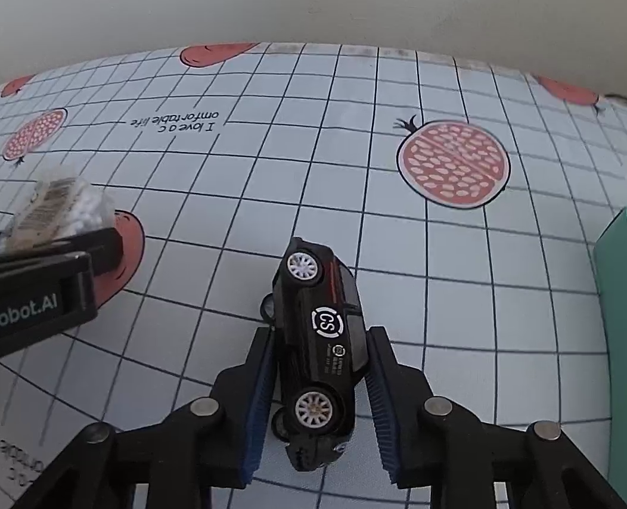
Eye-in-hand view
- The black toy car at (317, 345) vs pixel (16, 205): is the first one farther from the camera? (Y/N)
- N
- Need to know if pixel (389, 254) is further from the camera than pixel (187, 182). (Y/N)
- N
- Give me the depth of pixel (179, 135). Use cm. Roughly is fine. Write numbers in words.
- twenty centimetres
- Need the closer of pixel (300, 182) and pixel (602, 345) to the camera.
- pixel (602, 345)
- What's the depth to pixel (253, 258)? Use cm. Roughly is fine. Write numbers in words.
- fifteen centimetres
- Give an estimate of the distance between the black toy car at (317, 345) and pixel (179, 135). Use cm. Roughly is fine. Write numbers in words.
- seventeen centimetres
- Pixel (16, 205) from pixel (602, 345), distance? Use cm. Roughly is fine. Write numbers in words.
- thirty-four centimetres
